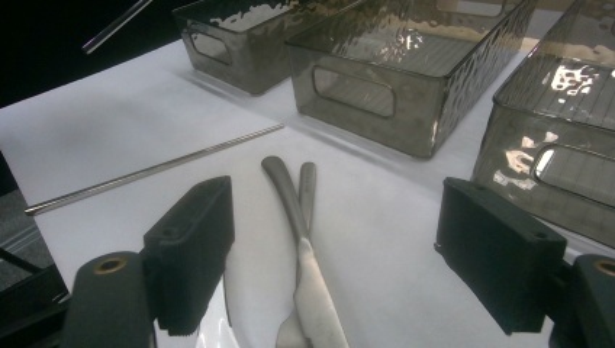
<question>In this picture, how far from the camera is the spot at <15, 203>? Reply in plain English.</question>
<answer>Depth: 126.4 cm.</answer>
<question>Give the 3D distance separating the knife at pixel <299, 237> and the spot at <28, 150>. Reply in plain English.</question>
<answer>Somewhere around 33.8 cm.</answer>
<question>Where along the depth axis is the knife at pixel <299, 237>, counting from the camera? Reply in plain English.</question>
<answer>Approximately 21.9 cm.</answer>
